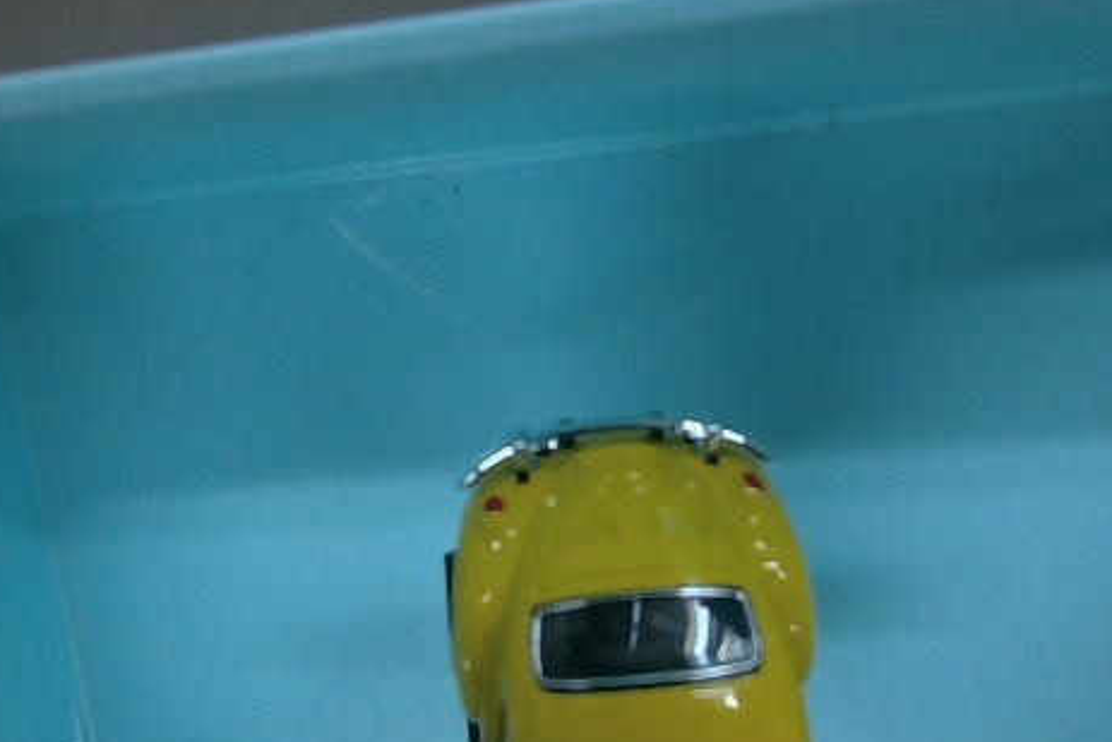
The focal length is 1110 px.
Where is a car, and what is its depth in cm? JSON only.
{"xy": [632, 582], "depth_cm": 13.1}
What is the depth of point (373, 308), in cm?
20.9
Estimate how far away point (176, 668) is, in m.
0.239
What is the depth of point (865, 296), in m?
0.193
